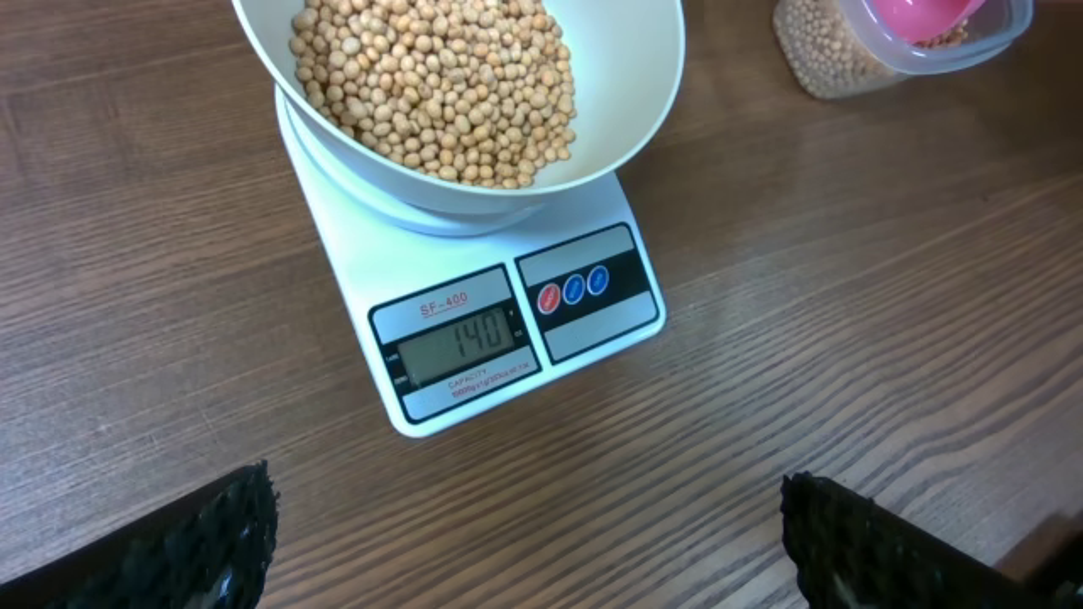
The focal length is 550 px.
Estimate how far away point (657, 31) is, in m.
0.23
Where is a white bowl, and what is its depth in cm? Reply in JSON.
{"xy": [621, 32], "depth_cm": 25.1}
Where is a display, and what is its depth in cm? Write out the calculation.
Pixel: (457, 345)
Opposite edges: (404, 366), (506, 324)
Size in pixels = sqrt((506 - 404)^2 + (366 - 324)^2) = 110 px
Real size: about 5.1 cm
Depth = focal length * real size / size in pixels = 550 * 5.1 / 110 = 25.5 cm
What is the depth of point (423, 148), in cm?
22.6
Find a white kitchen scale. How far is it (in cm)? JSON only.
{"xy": [494, 301], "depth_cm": 26.2}
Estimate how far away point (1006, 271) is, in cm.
41.6
